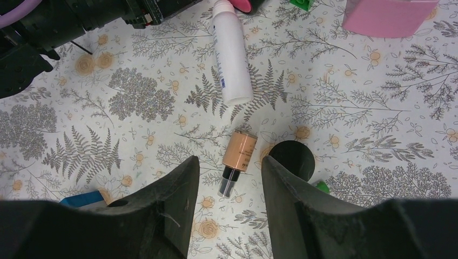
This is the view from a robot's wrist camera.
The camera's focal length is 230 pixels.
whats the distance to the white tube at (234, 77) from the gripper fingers 19.4cm
